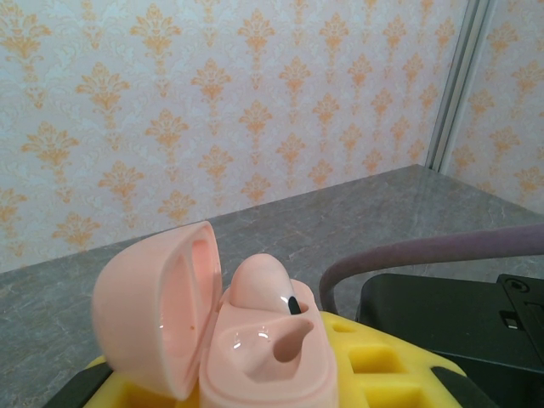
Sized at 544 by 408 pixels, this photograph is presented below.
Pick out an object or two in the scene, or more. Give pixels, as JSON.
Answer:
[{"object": "purple cable", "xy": [424, 250]}]

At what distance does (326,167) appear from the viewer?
662 millimetres

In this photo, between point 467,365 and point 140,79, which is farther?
point 140,79

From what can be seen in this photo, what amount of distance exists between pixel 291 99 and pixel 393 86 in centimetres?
24.3

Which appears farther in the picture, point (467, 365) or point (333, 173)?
point (333, 173)

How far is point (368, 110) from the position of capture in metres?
0.655

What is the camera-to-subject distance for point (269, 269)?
8.4 centimetres

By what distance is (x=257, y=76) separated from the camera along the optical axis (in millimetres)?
506

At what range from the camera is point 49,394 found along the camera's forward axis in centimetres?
30.0

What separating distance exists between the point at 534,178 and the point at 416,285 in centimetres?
71.6

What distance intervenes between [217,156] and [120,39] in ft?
0.671

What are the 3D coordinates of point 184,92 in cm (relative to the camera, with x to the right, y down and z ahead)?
(-11.5, -15.6, 46.3)

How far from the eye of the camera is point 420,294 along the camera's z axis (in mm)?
119

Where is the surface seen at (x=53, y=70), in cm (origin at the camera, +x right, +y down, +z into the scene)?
(-24.4, -15.4, 37.8)

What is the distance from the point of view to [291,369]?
0.061 meters

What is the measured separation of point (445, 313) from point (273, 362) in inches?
2.92

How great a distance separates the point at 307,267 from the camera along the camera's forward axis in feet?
1.520

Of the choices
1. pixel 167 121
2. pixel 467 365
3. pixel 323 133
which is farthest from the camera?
pixel 323 133
